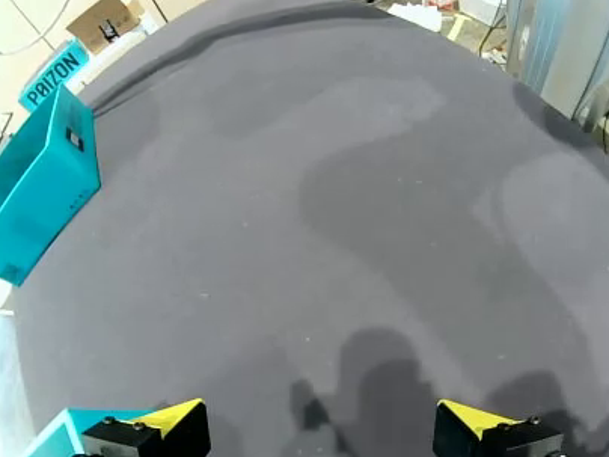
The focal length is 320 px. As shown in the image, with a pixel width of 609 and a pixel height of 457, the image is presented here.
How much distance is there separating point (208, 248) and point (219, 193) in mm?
75

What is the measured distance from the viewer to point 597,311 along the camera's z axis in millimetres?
217

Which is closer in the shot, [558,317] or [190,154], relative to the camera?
[558,317]

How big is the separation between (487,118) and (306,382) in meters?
0.387

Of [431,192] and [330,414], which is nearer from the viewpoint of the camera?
[330,414]

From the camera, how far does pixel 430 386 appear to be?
0.237 meters

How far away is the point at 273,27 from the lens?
1.944 ft

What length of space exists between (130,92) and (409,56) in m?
0.613

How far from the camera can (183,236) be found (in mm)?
380

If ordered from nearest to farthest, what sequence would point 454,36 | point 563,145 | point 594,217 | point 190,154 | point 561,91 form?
point 594,217 < point 563,145 < point 190,154 < point 561,91 < point 454,36

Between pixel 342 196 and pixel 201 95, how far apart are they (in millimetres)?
356

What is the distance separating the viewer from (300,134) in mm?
407

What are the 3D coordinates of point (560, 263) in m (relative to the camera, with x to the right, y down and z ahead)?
(0.264, 0.023, 0.252)

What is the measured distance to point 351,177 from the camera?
35.6 centimetres

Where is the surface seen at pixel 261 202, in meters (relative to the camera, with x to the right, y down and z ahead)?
(-0.050, -0.030, 0.370)

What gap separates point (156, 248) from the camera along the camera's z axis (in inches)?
15.12

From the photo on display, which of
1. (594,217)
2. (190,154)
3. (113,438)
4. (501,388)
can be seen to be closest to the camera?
(113,438)

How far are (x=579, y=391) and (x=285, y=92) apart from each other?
1.750ft

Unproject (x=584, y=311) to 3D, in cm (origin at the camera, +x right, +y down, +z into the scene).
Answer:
(28.3, 6.9, 22.3)

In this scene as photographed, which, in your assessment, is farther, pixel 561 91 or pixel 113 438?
pixel 561 91

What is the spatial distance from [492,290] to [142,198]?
0.468 m

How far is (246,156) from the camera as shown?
1.357ft

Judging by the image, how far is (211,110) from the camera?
48.8 cm
